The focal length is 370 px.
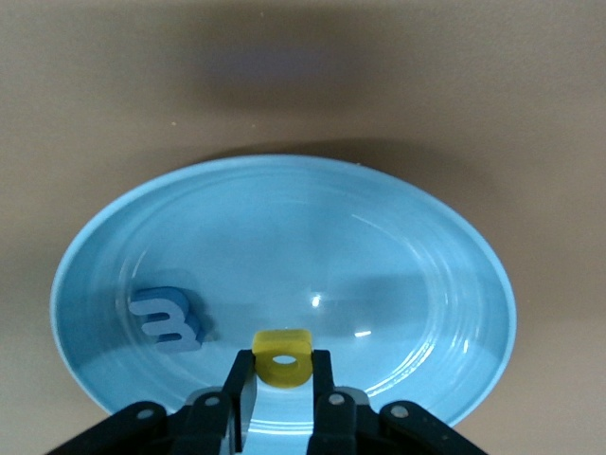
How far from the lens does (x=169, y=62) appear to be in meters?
0.12

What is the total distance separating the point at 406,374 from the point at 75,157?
182 millimetres

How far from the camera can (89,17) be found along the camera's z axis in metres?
0.11

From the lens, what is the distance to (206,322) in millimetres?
176

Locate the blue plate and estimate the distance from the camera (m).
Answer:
[454,284], 0.157 m

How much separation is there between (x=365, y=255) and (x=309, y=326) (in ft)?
0.16

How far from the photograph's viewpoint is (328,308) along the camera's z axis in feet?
0.56

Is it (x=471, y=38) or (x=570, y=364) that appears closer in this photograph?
(x=471, y=38)

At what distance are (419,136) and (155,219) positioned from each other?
0.337 feet

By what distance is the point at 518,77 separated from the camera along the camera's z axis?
0.12 metres

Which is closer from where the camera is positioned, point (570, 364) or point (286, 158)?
point (286, 158)

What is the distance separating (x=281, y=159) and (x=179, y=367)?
0.436 ft

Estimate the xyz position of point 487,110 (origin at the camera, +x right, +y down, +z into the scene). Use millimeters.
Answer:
(63, -42, 127)

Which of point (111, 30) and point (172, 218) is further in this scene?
point (172, 218)

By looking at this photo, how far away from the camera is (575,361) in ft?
0.66

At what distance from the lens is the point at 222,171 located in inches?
4.91

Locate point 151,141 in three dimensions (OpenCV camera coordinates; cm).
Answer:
(-5.6, -3.2, 13.2)

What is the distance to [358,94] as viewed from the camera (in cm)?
12.4
